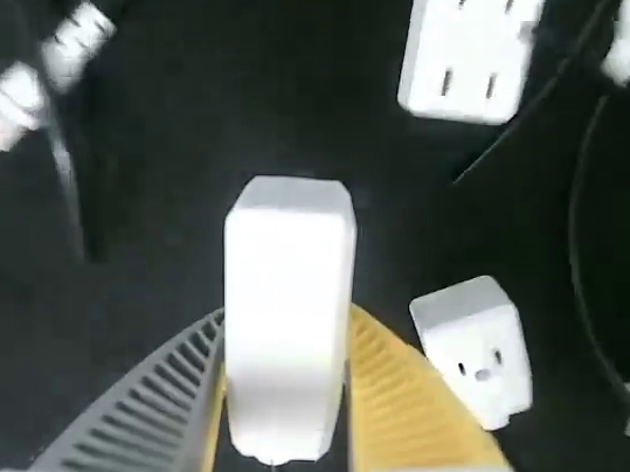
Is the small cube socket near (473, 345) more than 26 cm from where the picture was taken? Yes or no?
No.
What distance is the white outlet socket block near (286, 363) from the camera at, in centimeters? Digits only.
10.3
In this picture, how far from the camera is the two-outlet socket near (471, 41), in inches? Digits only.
5.6
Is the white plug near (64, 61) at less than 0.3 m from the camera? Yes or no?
Yes.
